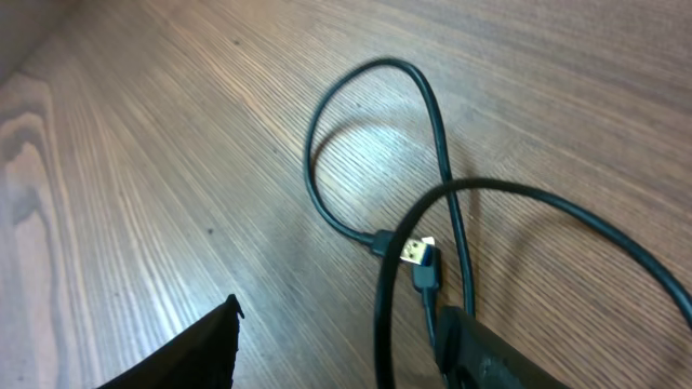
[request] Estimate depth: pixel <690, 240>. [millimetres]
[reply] Maybe 150 millimetres.
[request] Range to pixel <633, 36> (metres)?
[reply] Pixel <633, 36> sits about 0.191 metres away.
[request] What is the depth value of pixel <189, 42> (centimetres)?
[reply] Depth: 37.2 centimetres.
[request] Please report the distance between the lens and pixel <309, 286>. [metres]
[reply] It's about 0.212 metres away.
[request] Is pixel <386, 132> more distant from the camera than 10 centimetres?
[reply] yes
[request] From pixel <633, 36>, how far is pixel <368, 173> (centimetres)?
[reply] Around 16.5 centimetres, point to point.
